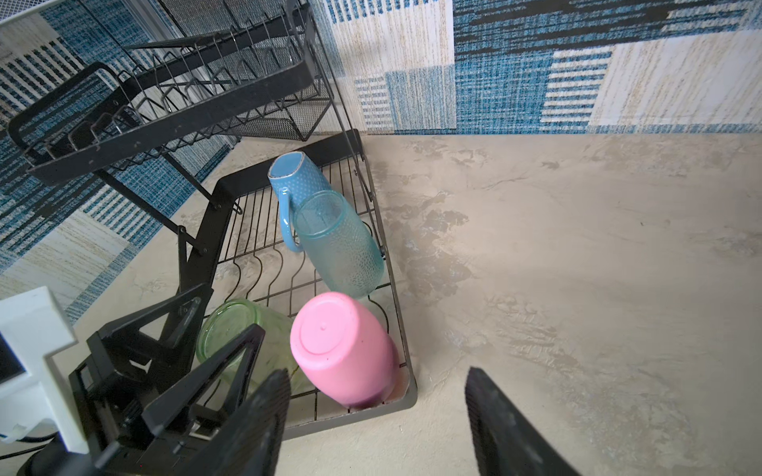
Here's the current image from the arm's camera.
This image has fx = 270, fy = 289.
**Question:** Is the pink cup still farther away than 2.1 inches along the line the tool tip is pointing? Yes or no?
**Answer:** yes

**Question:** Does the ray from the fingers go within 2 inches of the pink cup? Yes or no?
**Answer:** no

